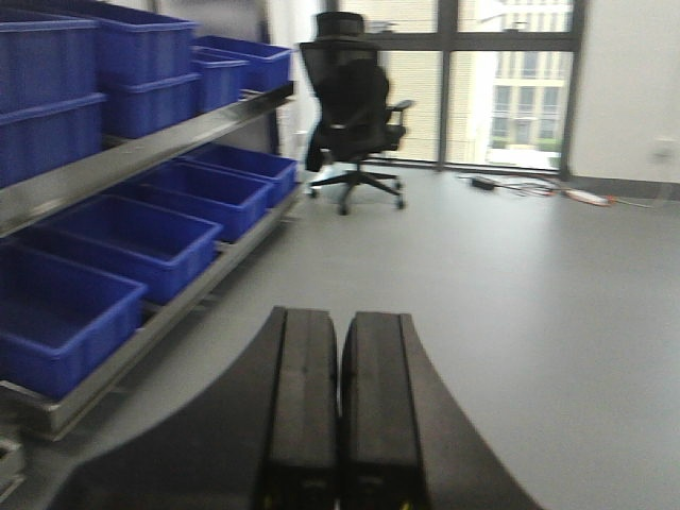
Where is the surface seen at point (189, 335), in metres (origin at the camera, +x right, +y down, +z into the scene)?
(-0.488, 0.366, 1.872)

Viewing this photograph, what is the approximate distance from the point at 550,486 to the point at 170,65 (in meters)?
1.51

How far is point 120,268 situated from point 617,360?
5.300 ft

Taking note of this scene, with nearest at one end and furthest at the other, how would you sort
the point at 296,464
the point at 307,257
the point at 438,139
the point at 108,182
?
the point at 296,464, the point at 108,182, the point at 307,257, the point at 438,139

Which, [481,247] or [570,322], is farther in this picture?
[481,247]

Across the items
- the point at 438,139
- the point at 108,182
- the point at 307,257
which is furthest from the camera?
the point at 438,139

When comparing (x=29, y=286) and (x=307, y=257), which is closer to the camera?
(x=29, y=286)

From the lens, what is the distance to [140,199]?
2.11 meters

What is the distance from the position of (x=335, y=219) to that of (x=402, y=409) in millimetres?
2787

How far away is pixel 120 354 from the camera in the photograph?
1395mm

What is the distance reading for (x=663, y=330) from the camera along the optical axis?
74.41 inches

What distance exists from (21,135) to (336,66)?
1891 mm

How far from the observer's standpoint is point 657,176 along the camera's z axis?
10.053ft

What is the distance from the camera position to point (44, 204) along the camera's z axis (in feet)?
3.82

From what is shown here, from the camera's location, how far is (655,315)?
78.27 inches

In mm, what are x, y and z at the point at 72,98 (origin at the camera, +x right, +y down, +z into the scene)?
(-584, -307, 1217)

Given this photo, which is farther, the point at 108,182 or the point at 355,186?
the point at 355,186

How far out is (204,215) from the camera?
6.818 ft

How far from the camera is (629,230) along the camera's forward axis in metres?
2.71

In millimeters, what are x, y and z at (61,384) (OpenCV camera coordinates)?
(-614, 351, 1226)

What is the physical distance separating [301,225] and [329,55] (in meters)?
0.90

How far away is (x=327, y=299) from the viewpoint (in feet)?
6.90

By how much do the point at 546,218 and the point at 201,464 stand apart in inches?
119.96
